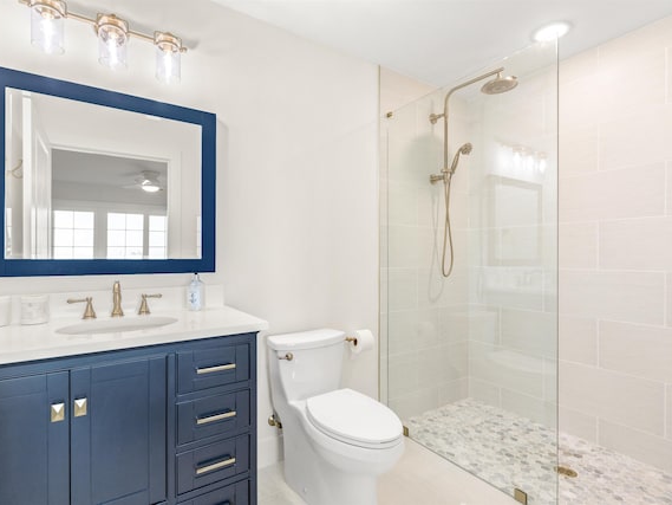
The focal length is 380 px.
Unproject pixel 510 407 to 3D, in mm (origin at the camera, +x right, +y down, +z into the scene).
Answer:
(948, 842, 2075)

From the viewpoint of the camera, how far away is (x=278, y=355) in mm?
1859

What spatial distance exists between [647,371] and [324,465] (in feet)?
6.18

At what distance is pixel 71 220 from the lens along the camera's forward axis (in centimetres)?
154

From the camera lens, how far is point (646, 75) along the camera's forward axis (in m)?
2.18

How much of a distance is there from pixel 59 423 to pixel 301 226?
4.62 ft

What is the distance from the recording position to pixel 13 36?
1.43m

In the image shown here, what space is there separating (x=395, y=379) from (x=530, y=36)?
225 cm

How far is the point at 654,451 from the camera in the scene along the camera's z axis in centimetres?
213

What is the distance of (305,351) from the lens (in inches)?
74.9

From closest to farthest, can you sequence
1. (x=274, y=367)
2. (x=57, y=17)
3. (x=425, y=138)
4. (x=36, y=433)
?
(x=36, y=433)
(x=57, y=17)
(x=274, y=367)
(x=425, y=138)

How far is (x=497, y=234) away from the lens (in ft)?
6.83

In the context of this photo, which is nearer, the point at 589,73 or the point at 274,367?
the point at 274,367

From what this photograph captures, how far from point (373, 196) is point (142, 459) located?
1901mm

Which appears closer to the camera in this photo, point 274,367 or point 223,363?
point 223,363

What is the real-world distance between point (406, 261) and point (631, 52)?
1.75 meters

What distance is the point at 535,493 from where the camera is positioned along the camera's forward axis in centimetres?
180

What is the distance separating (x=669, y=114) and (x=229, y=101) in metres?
2.37

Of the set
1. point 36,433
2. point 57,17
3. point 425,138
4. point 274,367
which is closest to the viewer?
point 36,433

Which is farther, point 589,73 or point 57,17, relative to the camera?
point 589,73

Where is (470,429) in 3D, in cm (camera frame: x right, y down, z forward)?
(79, 104, 224)

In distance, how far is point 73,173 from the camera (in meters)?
1.55

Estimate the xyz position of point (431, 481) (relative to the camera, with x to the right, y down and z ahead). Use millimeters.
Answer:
(493, 1187, 1961)
